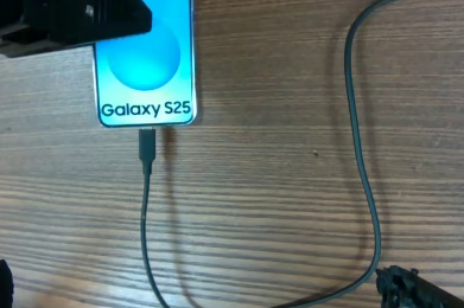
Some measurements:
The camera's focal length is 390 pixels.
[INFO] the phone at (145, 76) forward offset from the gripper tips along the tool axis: 19.7cm
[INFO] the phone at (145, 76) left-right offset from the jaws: 3.9cm to the left
